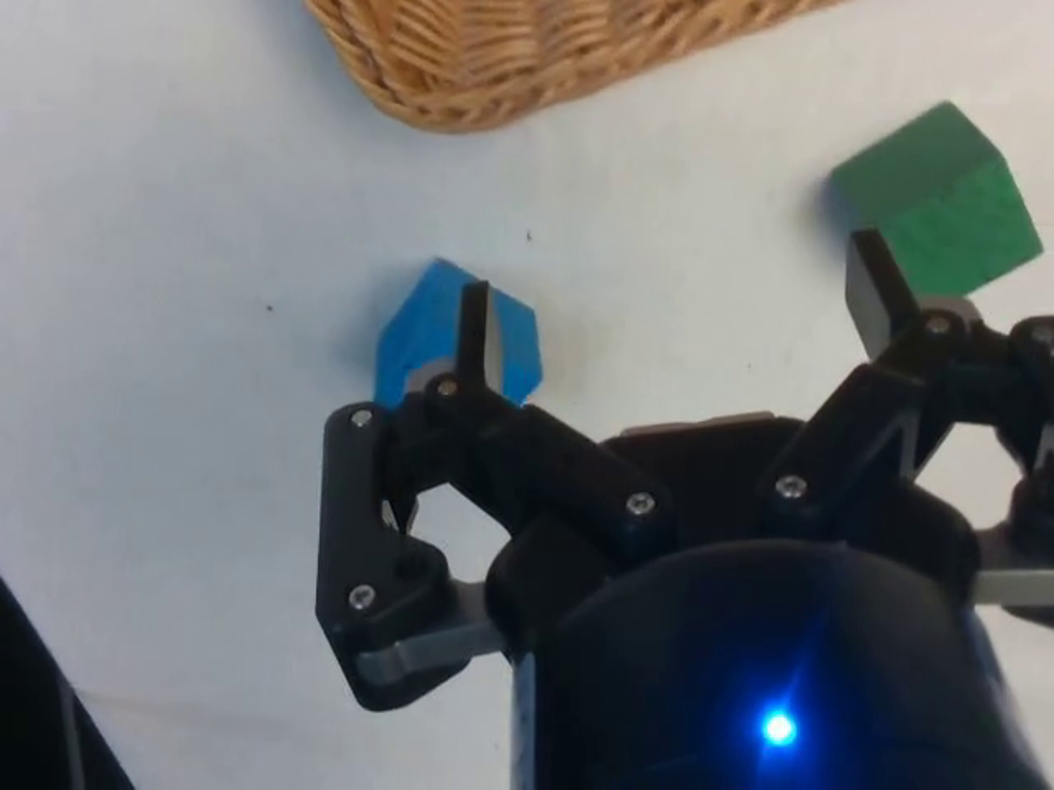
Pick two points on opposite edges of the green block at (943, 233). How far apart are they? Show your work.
True size ≈ 6.8 cm
Edges: (884, 136), (977, 288)
Apparent size = √((977 − 884)² + (288 − 136)²) = 178 px
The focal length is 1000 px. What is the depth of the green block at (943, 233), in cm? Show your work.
Depth = focal length × true size ÷ apparent size = 1000 × 6.8 ÷ 178 = 38.2 cm
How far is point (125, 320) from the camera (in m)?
0.424
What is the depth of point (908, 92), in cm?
37.7
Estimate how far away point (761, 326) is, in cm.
44.1
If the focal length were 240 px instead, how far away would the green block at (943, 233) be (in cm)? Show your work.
Depth = focal length × true size ÷ apparent size = 240 × 6.8 ÷ 178 = 9.2 cm
